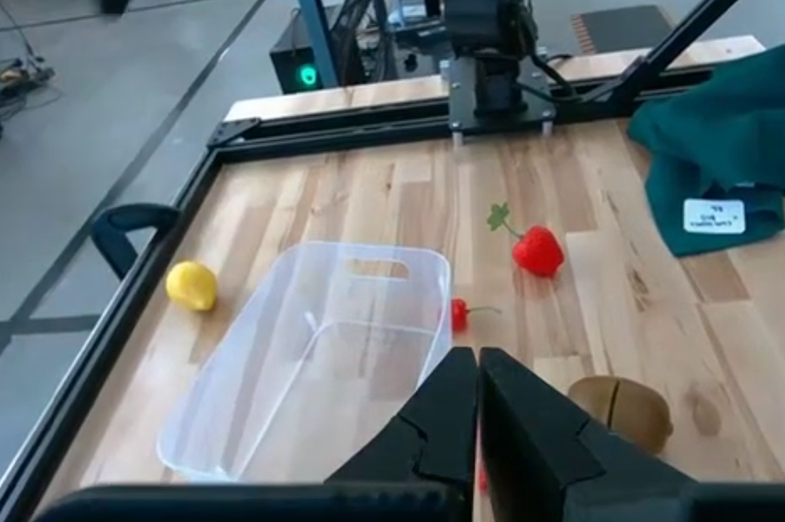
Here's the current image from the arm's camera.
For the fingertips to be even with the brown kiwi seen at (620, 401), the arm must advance 197 mm.
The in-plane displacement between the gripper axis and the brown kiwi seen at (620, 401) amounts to 104 mm to the right and 130 mm down.
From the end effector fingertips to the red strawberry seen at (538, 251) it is 374 mm.
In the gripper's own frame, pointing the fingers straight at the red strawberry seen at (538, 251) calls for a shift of 77 mm to the right and 82 mm down.
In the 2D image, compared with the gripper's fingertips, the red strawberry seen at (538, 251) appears higher.
